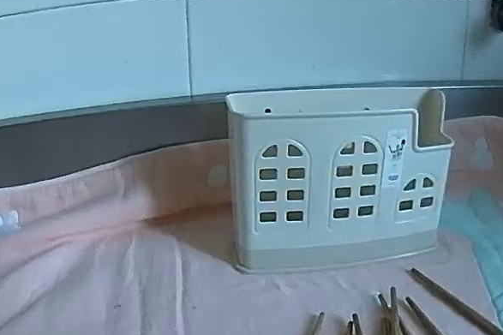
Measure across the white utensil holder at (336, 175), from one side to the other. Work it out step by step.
Physical span ≈ 15.4 cm
Opposite edges: (337, 89), (347, 264)
Span in the image = √((347 - 337)² + (264 - 89)²) = 175 px
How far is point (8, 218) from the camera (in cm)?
50.0
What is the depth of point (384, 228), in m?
0.456
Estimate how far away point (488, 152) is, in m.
0.621
